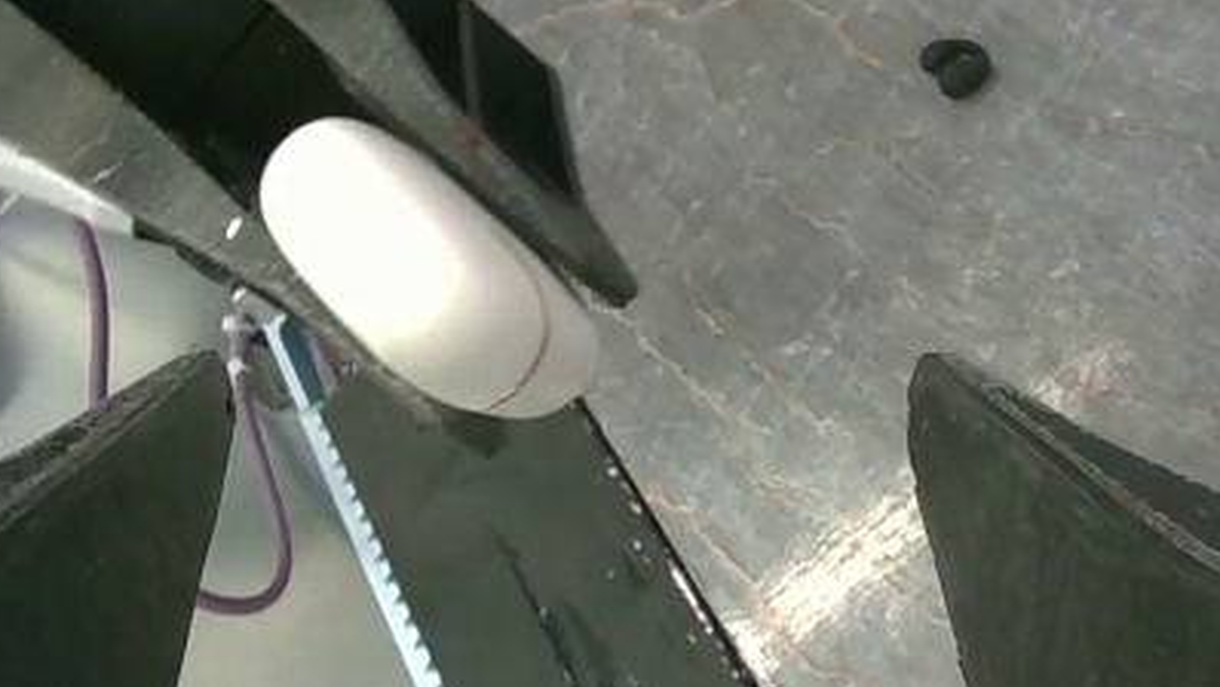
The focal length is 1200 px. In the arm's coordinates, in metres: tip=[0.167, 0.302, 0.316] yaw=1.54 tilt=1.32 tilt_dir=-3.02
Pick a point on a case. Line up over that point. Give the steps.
Case: at (412, 271)
Where the gripper would land: (1063, 596)
Error right in the picture ≈ -0.020 m
Error up in the picture ≈ 0.017 m
Picture right, in the arm's axes = (cos(yaw), sin(yaw)) = (cos(1.54), sin(1.54)) = (0.031, 1.000)
Picture up, in the arm's axes = (-sin(yaw), cos(yaw)) = (-1.000, 0.031)
Move = error right × picture right + error up × picture up = -0.020 × (0.031, 1.000) + 0.017 × (-1.000, 0.031) = (-0.018, -0.019) m
Target = tip + move = (0.167, 0.302) + (-0.018, -0.019) = (0.149, 0.283) m
Length of the move = √((-0.018)² + (-0.019)²) = 0.026 m
Lined up before moving (within 0.02 m)? 0.026 ≥ 0.02, so no
